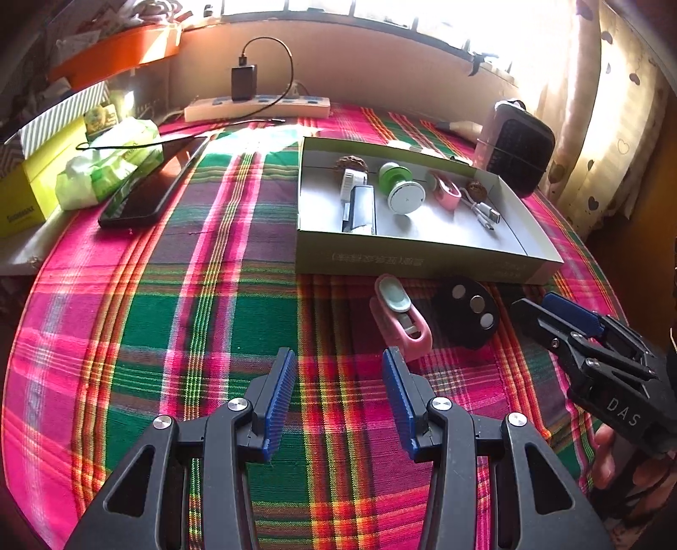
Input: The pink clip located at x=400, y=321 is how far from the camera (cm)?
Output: 13.4 centimeters.
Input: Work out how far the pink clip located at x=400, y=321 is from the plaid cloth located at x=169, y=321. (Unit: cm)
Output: 13.3 centimeters.
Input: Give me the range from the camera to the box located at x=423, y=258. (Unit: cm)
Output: 15.7 centimeters.
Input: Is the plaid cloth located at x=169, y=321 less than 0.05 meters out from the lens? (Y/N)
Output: N.
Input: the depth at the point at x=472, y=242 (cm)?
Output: 21.8 centimeters.
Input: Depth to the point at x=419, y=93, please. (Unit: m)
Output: 0.456 meters.
